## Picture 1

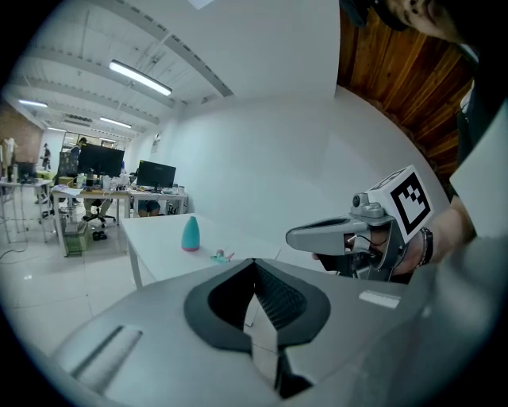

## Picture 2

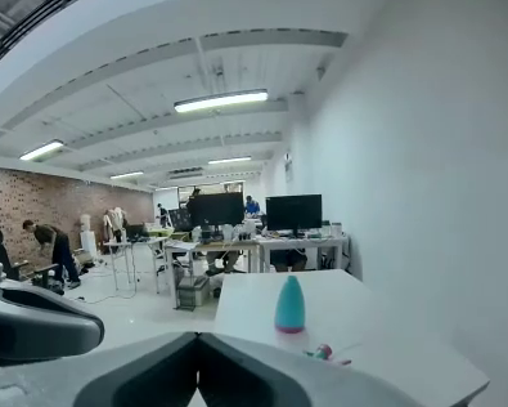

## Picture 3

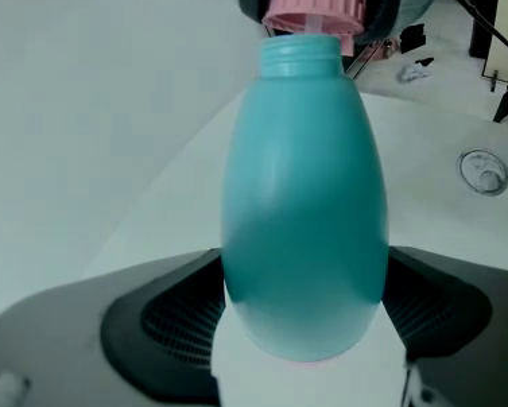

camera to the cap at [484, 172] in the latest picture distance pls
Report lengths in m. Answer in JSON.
{"answer_m": 0.13}
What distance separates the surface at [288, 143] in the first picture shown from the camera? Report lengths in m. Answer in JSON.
{"answer_m": 1.34}
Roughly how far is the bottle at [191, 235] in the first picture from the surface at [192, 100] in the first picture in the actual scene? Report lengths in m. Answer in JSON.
{"answer_m": 3.14}
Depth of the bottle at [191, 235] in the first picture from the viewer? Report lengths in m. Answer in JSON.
{"answer_m": 0.44}
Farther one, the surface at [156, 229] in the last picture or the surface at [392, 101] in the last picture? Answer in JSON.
{"answer": "surface at [156, 229] in the last picture"}
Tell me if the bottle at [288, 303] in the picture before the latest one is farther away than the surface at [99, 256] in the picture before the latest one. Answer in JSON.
{"answer": false}
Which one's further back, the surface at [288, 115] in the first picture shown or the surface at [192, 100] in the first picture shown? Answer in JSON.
{"answer": "surface at [192, 100] in the first picture shown"}
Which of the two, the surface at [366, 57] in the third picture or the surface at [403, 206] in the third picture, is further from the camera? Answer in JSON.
{"answer": "surface at [366, 57] in the third picture"}
